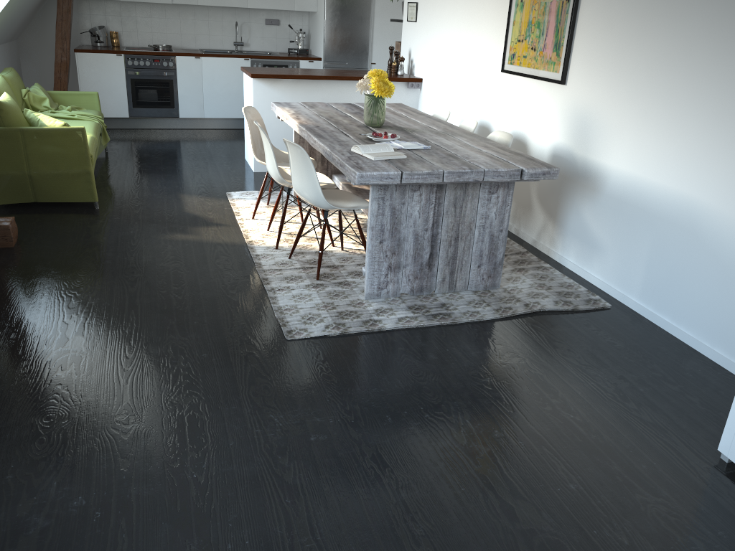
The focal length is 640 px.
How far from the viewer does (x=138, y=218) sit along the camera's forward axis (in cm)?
467

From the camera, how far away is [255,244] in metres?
4.28

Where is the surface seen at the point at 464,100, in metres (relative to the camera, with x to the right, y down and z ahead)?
(0.83, -1.50, 5.46)

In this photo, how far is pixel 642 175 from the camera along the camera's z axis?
3.51m

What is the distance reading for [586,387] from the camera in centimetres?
283

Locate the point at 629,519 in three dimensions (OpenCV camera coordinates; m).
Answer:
(0.86, 0.80, 2.08)

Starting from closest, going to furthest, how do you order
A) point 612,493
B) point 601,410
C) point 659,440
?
point 612,493 < point 659,440 < point 601,410

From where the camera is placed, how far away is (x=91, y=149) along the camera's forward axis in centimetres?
485

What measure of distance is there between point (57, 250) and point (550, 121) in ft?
10.9

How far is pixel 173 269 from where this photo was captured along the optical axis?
382 centimetres

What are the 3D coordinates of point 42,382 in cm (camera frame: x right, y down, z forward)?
(-134, 44, 263)

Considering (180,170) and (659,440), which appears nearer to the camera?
(659,440)

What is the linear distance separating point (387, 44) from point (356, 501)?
7.32 metres

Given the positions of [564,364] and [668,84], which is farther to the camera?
[668,84]

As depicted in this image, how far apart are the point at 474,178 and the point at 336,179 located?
2046mm

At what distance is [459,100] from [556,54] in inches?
58.0

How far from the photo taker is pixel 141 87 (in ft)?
25.1

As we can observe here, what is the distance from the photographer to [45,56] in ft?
25.8

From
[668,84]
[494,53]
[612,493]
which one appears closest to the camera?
[612,493]

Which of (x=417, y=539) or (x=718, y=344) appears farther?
(x=718, y=344)

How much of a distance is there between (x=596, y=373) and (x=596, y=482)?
798mm

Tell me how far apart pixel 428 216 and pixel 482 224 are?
34cm

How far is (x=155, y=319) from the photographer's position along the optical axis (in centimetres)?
321
